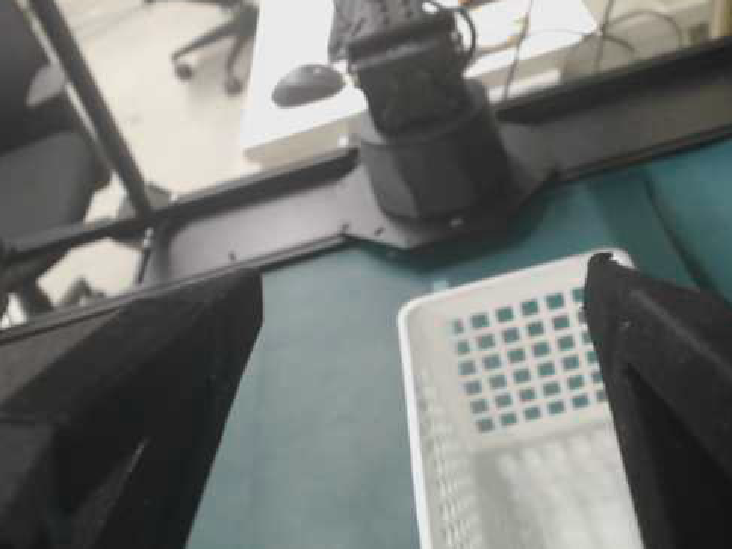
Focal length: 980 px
The distance from the camera to the basket at (507, 392) is 24 inches.
Point (536, 83) sits deeper in the scene than point (372, 35), by 14 inches.
The extra depth of point (62, 251) over point (381, 350) is 12 inches.
Given point (533, 424) and point (93, 226), the farther one from the lens is point (93, 226).
